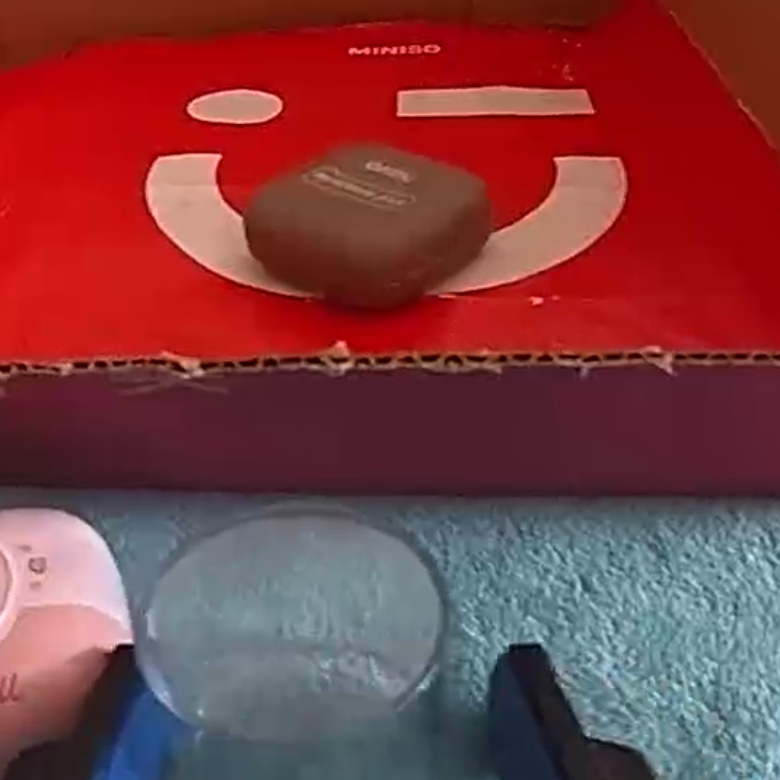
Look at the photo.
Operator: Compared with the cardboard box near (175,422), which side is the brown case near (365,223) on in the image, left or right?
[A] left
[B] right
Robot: [B] right
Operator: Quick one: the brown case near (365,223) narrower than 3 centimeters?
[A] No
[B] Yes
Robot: [A] No
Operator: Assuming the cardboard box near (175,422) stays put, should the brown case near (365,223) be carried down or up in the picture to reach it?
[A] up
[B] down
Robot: [B] down
